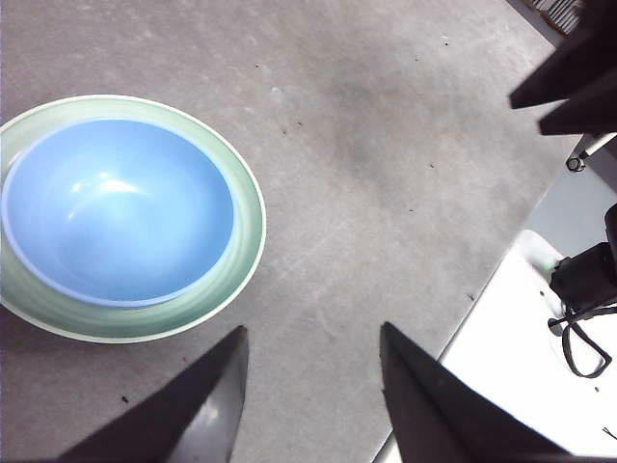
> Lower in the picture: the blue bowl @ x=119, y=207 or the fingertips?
The fingertips.
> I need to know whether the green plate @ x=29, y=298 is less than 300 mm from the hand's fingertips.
Yep.
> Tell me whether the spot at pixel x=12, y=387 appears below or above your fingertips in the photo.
Below.
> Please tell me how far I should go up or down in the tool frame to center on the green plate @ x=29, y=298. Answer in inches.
Down: 2.4 in.
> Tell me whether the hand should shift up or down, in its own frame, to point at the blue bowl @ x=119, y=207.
Down.
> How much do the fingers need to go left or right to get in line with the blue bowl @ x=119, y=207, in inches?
Left: 5.9 in.
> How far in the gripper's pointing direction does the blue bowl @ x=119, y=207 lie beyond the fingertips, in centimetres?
~21.2 cm.
